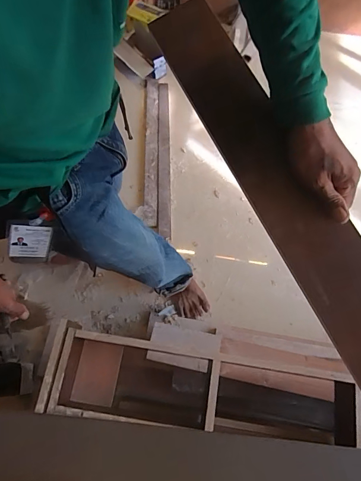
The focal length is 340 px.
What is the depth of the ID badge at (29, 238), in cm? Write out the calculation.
Edge pixels: (6, 238), (52, 238)
Physical size ≈ 7.2 cm
Size in the image = 52 - 6 = 46 px
Depth = focal length * physical size / size in the image = 340 * 7.2 / 46 = 53.2 cm
